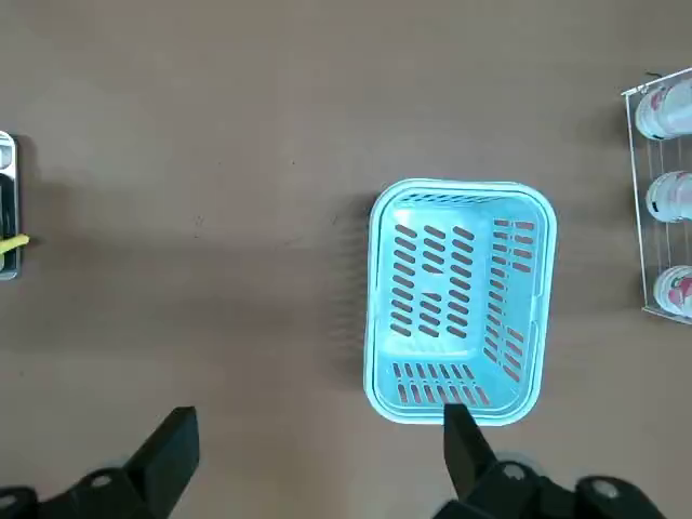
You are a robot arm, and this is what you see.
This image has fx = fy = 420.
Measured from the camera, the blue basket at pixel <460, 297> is 61 centimetres away.
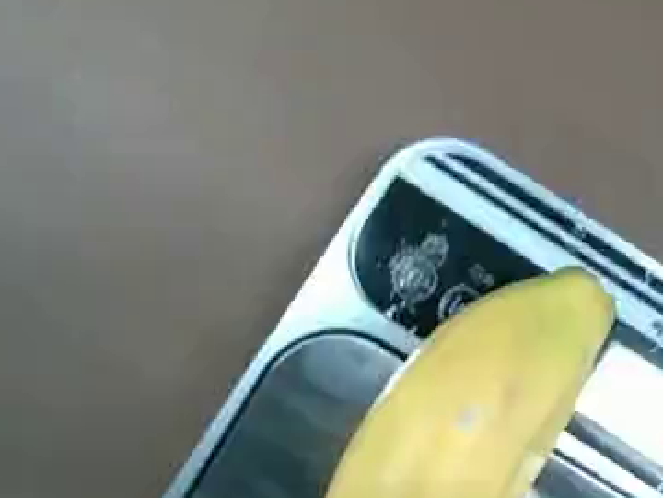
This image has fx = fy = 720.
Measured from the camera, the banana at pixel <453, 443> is 13 centimetres away.
